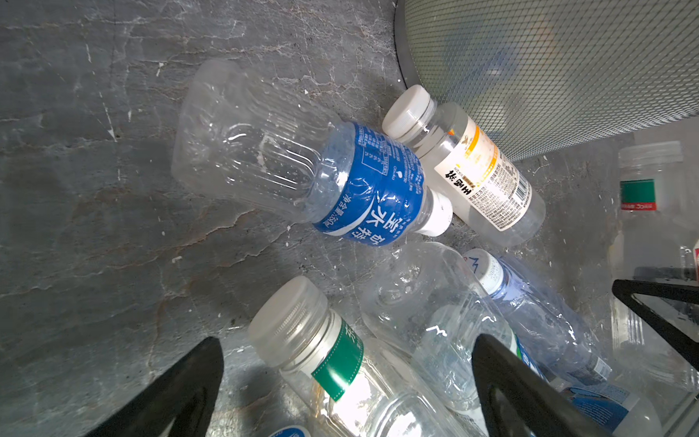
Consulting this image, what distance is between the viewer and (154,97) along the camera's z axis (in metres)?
0.14

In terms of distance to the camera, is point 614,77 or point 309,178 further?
point 614,77

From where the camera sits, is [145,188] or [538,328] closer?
[145,188]

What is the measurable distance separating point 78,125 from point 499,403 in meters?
0.21

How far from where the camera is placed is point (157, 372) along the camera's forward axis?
0.13 m

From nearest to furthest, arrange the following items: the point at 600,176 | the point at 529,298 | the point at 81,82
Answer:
the point at 81,82
the point at 529,298
the point at 600,176

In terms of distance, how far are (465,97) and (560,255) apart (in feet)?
0.84

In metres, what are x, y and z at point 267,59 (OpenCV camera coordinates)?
(-0.057, -0.103, 0.178)

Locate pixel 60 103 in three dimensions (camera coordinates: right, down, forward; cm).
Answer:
(-14.1, -5.2, 12.6)

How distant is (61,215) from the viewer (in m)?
0.12

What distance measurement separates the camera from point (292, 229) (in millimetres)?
174

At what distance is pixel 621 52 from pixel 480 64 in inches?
2.91

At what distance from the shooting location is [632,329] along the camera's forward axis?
1.340 feet

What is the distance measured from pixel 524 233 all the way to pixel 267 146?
0.696ft

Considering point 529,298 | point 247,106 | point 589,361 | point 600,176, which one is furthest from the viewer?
point 600,176

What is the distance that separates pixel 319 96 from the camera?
19.4 cm

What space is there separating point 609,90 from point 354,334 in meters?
0.21

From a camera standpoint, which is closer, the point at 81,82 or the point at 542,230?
the point at 81,82

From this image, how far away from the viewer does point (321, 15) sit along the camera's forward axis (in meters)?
0.20

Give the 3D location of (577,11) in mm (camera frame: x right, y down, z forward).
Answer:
(127, -107, 139)

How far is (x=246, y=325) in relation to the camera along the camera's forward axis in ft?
0.51

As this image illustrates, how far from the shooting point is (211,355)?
0.09 meters

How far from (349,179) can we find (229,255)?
8.4cm
